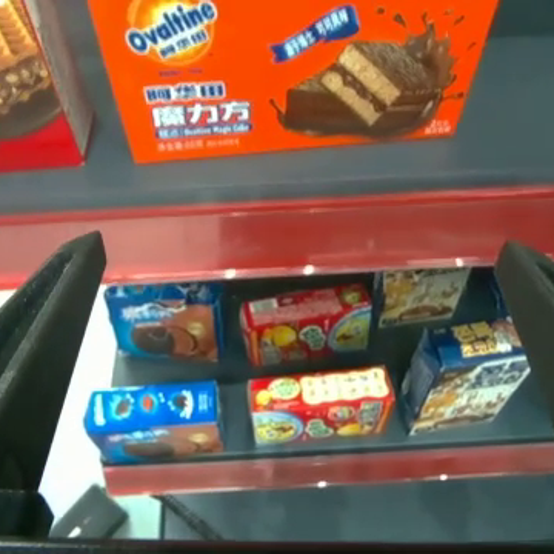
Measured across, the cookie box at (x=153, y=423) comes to 3.5 inches.
